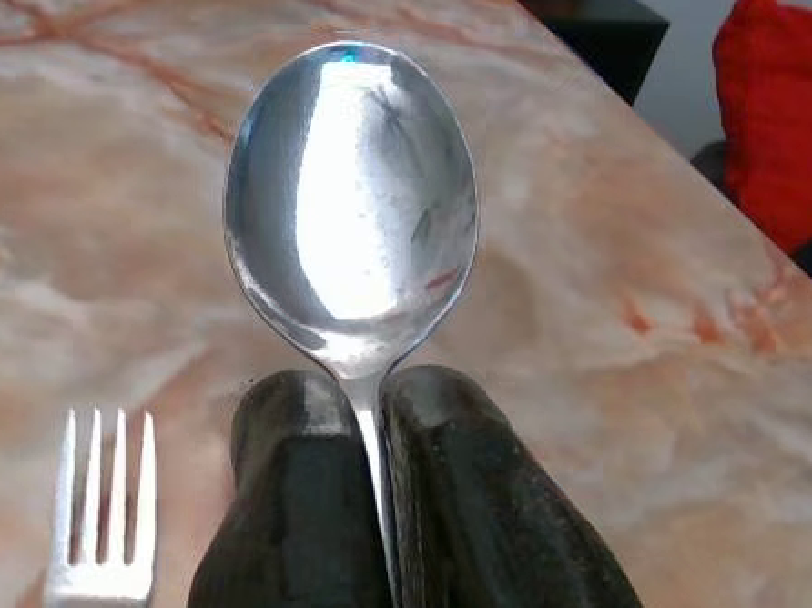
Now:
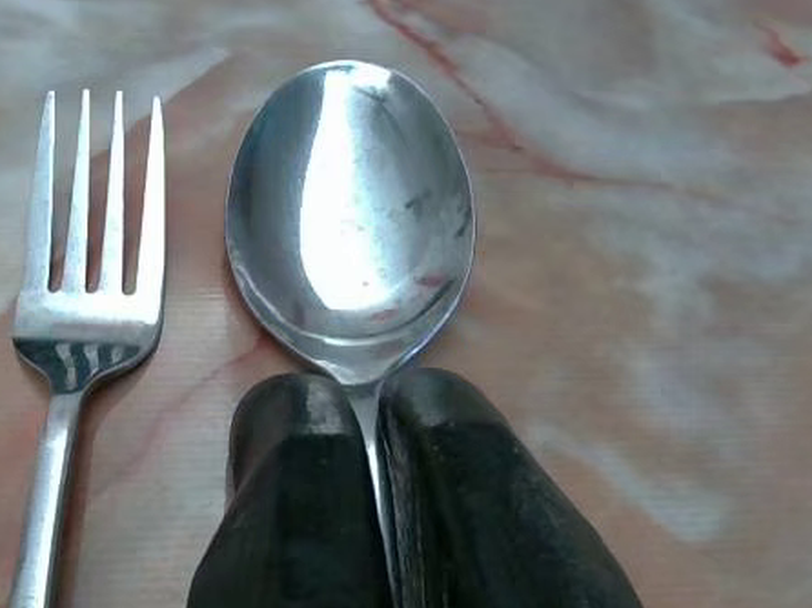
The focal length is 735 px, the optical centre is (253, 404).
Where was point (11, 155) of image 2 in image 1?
[40, 444]
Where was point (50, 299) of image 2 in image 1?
[70, 572]
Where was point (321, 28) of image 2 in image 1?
hidden
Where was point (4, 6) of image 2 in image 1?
[34, 310]
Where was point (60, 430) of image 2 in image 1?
out of view
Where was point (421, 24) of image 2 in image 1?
hidden
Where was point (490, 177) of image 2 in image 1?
hidden
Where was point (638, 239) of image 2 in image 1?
hidden
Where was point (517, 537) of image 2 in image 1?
on the gripper
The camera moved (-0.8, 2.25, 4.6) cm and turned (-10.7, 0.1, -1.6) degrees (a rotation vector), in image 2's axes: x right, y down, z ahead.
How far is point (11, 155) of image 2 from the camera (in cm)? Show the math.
Same point in image 1: (40, 444)
Lens distortion: small
Corrected for the turn = (40, 444) rotated by (10.7, -0.1, 1.6) degrees = (38, 300)
Disparity in y = 300 − 155 = 145 px
Pixels from centre = 300 − 404 = -104 px
Depth = (focal length × move down − pixels from centre × move ahead) ÷ disparity = (735 × 2.25 − (-104) × 4.6) ÷ 145 = (1653.75 − (-478.4)) ÷ 145 = 2132.15 ÷ 145 = 14.7 cm
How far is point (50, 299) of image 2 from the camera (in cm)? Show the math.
Same point in image 1: (70, 572)
Lens distortion: small
Corrected for the turn = (70, 572) rotated by (10.7, -0.1, 1.6) degrees = (70, 427)
Disparity in y = 427 − 299 = 128 px
Pixels from centre = 427 − 404 = 23 px
Depth = (focal length × move down − pixels from centre × move ahead) ÷ disparity = (735 × 2.25 − 23 × 4.6) ÷ 128 = (1653.75 − 105.8) ÷ 128 = 1547.95 ÷ 128 = 12.1 cm
